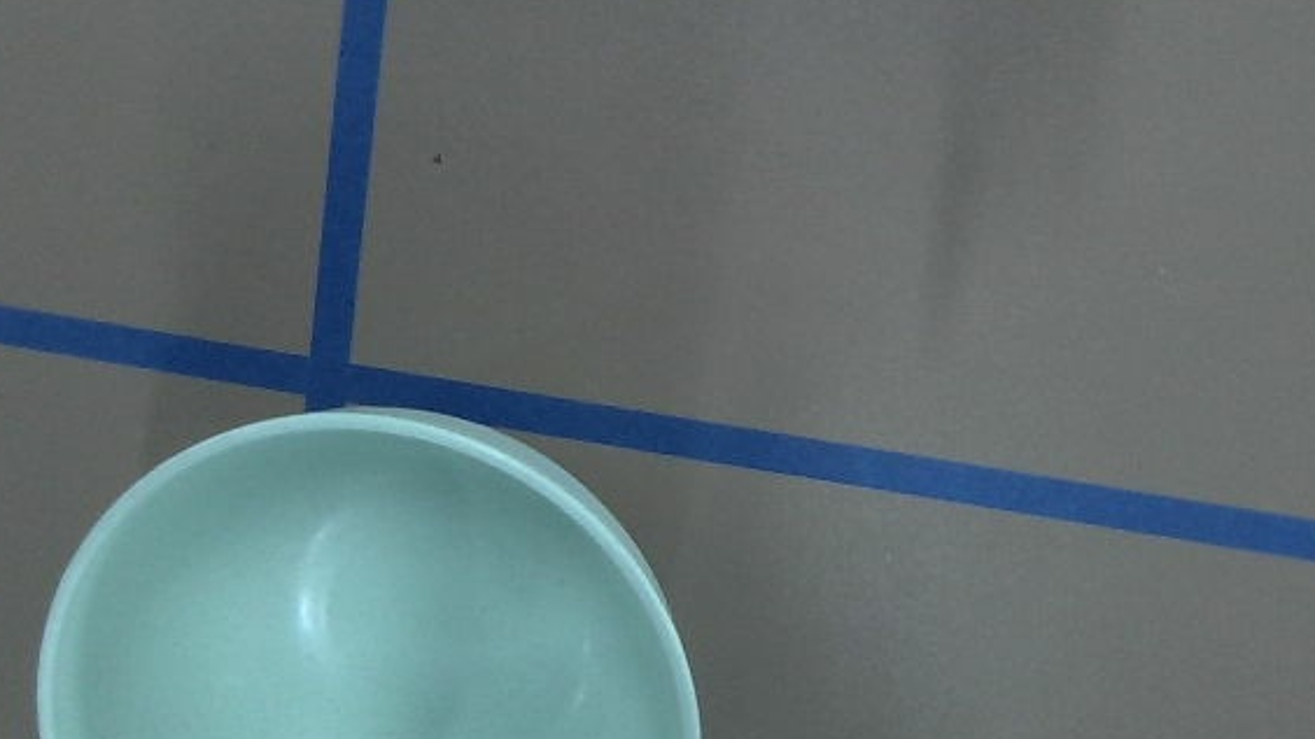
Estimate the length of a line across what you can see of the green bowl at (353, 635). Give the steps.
Physical size ≈ 12.6 cm
Edges: (45, 636), (677, 636)
Size in the image = 677 − 45 = 632 px
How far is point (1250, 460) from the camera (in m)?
0.250
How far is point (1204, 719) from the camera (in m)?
0.261
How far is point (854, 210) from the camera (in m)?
0.247
